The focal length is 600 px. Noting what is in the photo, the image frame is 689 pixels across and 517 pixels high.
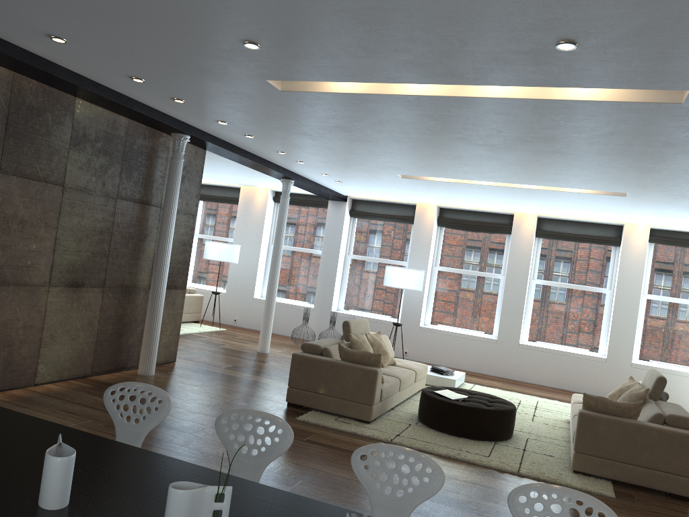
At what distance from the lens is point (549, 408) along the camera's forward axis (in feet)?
27.6

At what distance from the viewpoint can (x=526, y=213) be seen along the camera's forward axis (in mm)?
10814

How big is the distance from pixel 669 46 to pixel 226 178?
379 inches

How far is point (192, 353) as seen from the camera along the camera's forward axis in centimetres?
889

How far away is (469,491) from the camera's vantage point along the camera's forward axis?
4674 mm

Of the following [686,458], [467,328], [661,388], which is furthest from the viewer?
[467,328]

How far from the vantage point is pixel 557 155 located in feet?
19.4

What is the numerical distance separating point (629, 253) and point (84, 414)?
8805mm

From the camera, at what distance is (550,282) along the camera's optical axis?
10.9 metres

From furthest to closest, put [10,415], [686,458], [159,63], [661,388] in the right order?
[661,388]
[686,458]
[159,63]
[10,415]

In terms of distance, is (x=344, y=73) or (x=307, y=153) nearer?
(x=344, y=73)

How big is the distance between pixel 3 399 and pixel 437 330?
7606mm

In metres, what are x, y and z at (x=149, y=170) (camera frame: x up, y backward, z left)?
(1.04, -7.07, 2.32)

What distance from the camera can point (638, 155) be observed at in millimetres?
5473

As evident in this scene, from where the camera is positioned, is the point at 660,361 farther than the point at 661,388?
Yes

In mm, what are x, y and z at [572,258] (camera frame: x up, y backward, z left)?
(6, -10846, -4140)

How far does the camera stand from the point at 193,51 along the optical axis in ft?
14.2

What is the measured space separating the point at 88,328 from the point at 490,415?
14.4ft

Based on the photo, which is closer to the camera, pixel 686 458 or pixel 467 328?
pixel 686 458

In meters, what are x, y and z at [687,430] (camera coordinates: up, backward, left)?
(-1.53, -5.33, -3.06)

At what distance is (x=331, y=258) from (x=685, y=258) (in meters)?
6.39

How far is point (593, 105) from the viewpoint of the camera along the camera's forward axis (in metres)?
4.26

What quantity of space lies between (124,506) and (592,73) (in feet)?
11.2
